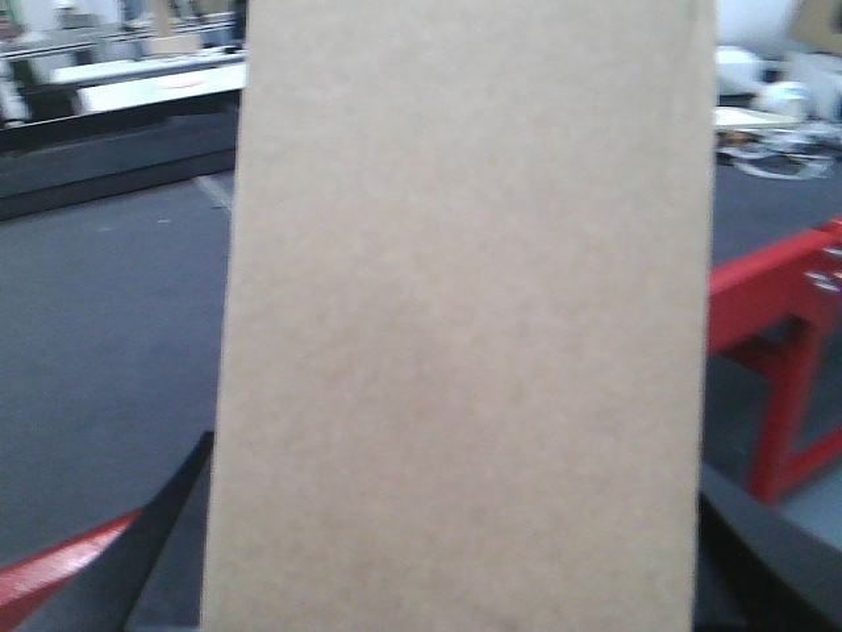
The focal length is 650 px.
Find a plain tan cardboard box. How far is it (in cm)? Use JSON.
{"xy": [461, 291], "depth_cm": 7.5}
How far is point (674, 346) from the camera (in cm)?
7.6
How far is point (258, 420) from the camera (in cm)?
7.6
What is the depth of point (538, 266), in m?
0.075
